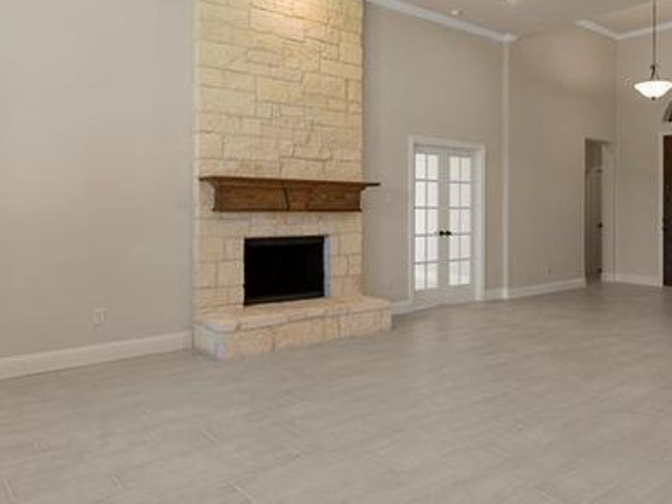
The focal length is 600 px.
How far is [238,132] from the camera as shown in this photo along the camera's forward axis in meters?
5.49

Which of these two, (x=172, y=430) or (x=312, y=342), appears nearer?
(x=172, y=430)

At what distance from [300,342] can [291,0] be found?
323cm

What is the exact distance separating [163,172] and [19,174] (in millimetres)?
1036

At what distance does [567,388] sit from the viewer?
157 inches

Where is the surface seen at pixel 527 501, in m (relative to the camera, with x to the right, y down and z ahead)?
(0.82, 1.03, 2.51)

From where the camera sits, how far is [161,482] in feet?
9.46

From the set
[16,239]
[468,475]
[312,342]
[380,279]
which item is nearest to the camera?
[468,475]

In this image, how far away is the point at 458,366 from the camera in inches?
183

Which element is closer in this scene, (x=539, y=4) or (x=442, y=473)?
(x=442, y=473)

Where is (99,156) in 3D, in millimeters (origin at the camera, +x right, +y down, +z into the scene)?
(-1812, -772, 4928)

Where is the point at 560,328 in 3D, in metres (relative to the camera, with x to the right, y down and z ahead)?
(2.32, 0.76, 5.96)

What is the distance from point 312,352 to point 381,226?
2.10m

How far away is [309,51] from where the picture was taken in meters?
5.85

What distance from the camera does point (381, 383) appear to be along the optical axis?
4249 mm

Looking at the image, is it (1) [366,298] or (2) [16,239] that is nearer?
(2) [16,239]

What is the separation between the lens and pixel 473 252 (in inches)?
305

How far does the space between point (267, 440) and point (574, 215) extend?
269 inches

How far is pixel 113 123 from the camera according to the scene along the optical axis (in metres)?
4.97

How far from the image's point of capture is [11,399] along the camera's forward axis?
164 inches

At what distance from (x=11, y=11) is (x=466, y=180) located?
5225mm

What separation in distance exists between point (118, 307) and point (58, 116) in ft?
5.07

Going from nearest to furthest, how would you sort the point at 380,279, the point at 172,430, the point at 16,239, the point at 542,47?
the point at 172,430, the point at 16,239, the point at 380,279, the point at 542,47
